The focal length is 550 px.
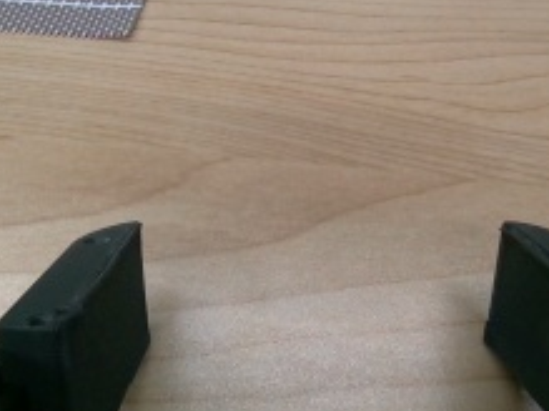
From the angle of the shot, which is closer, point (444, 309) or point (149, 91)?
point (444, 309)

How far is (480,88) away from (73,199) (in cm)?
10.4

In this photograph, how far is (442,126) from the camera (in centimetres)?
13.5

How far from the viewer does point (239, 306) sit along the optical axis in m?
0.110

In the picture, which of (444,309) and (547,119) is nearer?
(444,309)

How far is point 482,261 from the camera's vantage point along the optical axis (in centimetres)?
11.6

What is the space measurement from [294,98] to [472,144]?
4.5 centimetres

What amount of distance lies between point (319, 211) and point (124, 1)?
0.289ft

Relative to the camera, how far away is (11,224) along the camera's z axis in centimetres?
12.0

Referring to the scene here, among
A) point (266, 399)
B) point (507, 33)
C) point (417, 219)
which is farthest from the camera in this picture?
point (507, 33)

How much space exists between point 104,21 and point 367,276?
103 millimetres

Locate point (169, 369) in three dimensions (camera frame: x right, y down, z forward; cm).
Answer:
(-2.0, 3.2, 10.3)

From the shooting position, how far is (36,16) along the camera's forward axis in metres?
0.155

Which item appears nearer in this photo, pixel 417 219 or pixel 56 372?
pixel 56 372

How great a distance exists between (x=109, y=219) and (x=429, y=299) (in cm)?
7.1

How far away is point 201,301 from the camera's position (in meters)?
0.111

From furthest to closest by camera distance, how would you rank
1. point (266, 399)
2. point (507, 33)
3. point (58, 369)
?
point (507, 33) > point (266, 399) > point (58, 369)

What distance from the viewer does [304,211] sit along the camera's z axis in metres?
0.122

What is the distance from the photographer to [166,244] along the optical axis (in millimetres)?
118

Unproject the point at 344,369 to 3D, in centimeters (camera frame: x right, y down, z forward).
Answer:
(1.3, 3.2, 10.3)

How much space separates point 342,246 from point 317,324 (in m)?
0.019

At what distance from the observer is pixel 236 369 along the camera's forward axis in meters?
0.103

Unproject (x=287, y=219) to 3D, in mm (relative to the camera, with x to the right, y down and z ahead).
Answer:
(3, 3, 121)
